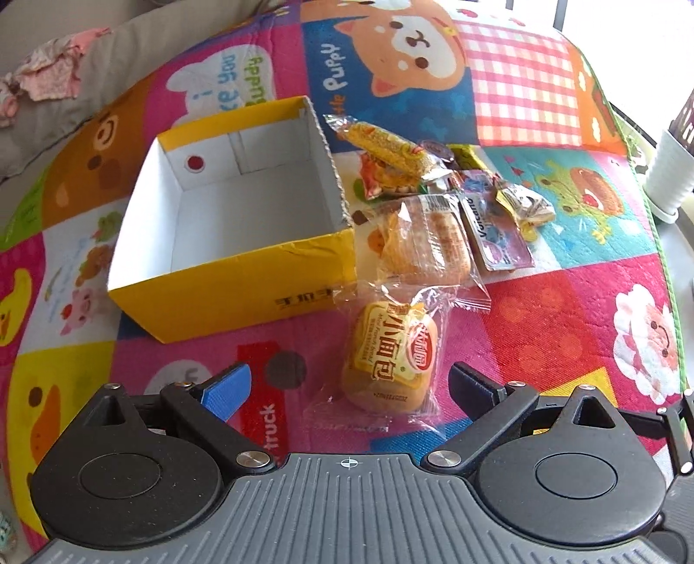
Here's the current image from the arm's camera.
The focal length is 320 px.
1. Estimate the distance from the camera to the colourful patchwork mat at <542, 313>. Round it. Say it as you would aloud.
twenty-two centimetres
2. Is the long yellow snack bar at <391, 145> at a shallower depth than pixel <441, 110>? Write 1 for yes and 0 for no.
1
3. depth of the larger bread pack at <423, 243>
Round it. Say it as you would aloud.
twenty-two centimetres
